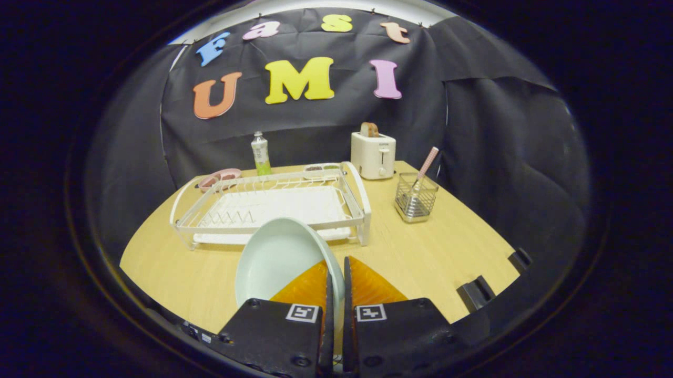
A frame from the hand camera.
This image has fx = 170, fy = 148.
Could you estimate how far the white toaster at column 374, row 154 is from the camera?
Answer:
0.552 m
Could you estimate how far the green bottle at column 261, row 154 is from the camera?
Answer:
0.554 m
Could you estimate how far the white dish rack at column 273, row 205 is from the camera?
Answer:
0.428 m
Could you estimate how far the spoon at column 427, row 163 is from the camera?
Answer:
0.339 m
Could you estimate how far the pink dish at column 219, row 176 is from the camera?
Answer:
0.619 m
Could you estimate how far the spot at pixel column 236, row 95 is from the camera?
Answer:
0.592 m
